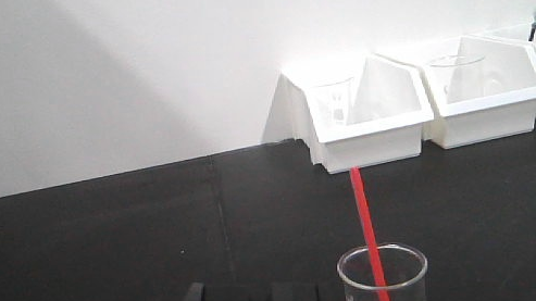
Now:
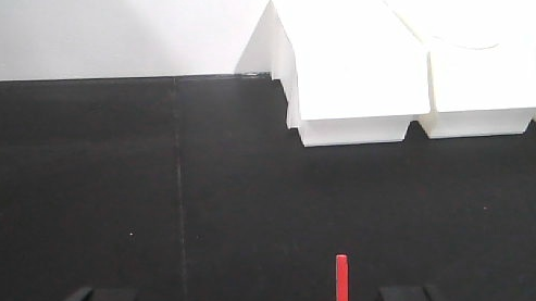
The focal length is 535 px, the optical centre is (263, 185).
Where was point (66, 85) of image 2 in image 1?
[118, 176]
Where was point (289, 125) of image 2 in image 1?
[314, 162]
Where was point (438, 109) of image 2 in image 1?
[442, 114]
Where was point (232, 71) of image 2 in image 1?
[258, 142]
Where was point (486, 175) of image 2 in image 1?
[503, 162]
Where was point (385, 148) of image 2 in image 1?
[404, 163]
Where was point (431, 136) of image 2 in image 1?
[445, 147]
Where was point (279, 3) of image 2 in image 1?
[288, 70]
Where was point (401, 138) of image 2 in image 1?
[418, 153]
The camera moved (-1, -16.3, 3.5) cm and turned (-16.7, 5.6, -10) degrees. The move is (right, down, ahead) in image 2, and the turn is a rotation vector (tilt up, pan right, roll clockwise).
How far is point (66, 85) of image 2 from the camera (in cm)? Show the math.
Same point in image 1: (118, 176)
Lens distortion: small
With the camera's turn undone = (118, 176) rotated by (16.7, -5.6, 10) degrees = (68, -21)
Shift in y = -21 - 85 = -106 px
Pixels from centre = -21 - 185 = -206 px
Depth = (focal length * move down - pixels from centre * move ahead) / shift = (535 * (-16.3) - (-206) * 3.5) / (-106) = (-8720.5 - (-721)) / (-106) = -7999.5 / (-106) = 75.5 cm
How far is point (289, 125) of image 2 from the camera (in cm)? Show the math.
Same point in image 1: (314, 162)
Lens distortion: small
With the camera's turn undone = (314, 162) rotated by (16.7, -5.6, 10) degrees = (280, 6)
Shift in y = 6 - 125 = -119 px
Pixels from centre = 6 - 185 = -179 px
Depth = (focal length * move down - pixels from centre * move ahead) / shift = (535 * (-16.3) - (-179) * 3.5) / (-119) = (-8720.5 - (-626.5)) / (-119) = -8094 / (-119) = 68.0 cm
